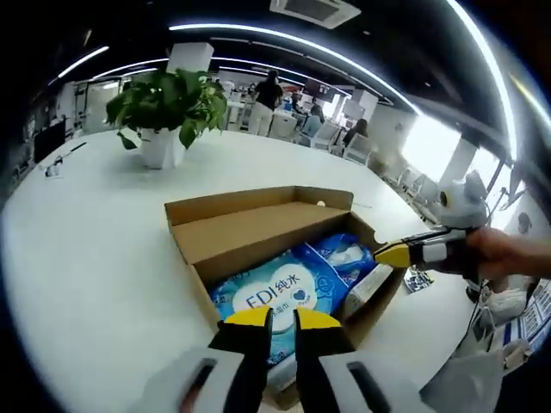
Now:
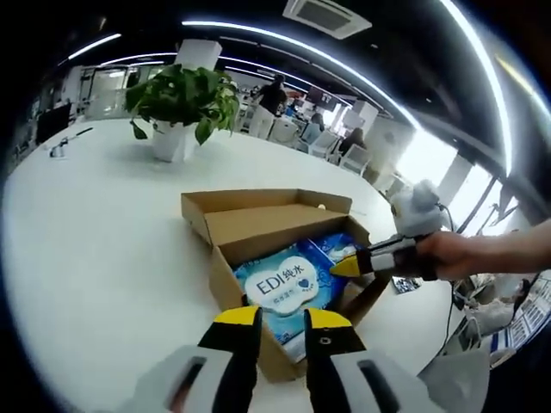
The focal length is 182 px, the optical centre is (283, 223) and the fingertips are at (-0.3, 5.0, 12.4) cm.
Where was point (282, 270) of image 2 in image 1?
[275, 281]
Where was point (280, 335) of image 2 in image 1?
[274, 354]
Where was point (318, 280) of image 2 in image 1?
[317, 289]
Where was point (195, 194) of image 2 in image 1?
[177, 203]
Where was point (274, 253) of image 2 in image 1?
[265, 262]
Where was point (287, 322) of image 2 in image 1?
[281, 339]
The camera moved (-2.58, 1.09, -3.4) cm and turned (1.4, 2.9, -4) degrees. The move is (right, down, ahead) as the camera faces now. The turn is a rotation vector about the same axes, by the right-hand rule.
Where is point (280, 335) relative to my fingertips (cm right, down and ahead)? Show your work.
Match in image 1: (274, 354)
Lens distortion: too large to triangulate
Estimated depth ~ 18.3 cm
Right of the camera ~ -0.4 cm
Down from the camera ~ 12.9 cm
From the fingertips = (right, down, depth) - fingertips = (-0.4, 12.9, 18.3) - (-0.3, 5.0, 12.4) = (-0.1, 7.9, 5.9) cm
Would closing now pinch that exact spot? no
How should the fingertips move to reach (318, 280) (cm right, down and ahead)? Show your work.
Match in image 1: (317, 289)
Lens distortion: too large to triangulate
Estimated depth ~ 25.3 cm
Right of the camera ~ 5.1 cm
Down from the camera ~ 8.2 cm
From the fingertips = (right, down, depth) - fingertips = (5.1, 8.2, 25.3) - (-0.3, 5.0, 12.4) = (5.4, 3.2, 12.9) cm
Would closing now pinch that exact spot? no
